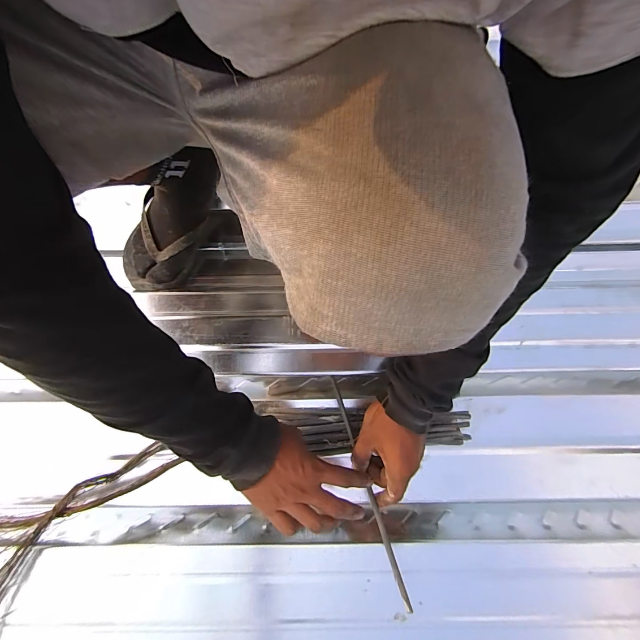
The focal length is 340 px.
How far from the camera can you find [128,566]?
0.423 metres

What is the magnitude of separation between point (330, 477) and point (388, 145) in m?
0.342

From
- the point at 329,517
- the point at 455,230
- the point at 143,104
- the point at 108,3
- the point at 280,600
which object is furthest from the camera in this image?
the point at 280,600

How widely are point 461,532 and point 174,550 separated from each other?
0.367m

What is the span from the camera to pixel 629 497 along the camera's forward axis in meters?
0.469

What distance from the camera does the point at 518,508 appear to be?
0.462 meters

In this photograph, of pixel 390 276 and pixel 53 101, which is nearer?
pixel 390 276

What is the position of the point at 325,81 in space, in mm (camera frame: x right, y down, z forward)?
(3, -127, 181)

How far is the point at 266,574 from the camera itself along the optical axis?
420 mm

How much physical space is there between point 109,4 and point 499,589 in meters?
0.645

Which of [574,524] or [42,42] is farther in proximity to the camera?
[574,524]

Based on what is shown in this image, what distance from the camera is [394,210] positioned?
139 millimetres

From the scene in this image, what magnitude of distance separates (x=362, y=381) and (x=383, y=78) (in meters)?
0.375

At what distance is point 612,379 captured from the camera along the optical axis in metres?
0.491

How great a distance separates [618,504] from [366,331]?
549 mm

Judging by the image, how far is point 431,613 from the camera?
411 millimetres

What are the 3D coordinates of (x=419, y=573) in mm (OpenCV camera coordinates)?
(123, 311, 416)

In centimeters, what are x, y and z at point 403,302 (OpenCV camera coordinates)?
(3.7, -0.8, 15.0)

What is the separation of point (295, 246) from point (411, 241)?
6.4cm

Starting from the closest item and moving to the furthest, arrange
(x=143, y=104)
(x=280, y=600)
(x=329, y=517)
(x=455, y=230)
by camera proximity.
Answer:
(x=455, y=230) < (x=143, y=104) < (x=329, y=517) < (x=280, y=600)

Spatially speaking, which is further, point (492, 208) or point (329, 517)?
point (329, 517)

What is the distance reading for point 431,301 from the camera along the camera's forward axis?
0.153 metres

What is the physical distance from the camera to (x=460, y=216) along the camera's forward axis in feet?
0.456
